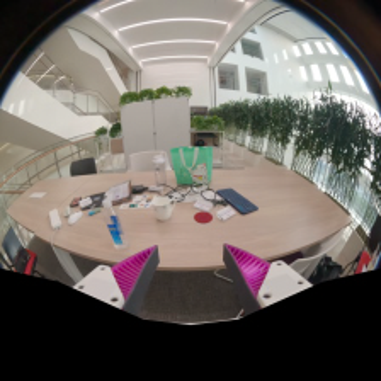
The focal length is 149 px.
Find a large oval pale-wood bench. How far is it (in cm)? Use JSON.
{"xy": [255, 230], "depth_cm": 61.0}
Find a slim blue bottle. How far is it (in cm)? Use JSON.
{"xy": [116, 230], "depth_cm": 47.9}
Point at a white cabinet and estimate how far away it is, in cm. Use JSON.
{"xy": [155, 123], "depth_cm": 294.8}
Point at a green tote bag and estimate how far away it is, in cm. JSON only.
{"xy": [185, 165], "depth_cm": 98.8}
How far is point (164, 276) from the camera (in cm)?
133.1
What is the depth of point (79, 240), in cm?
51.4
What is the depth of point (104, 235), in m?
0.572
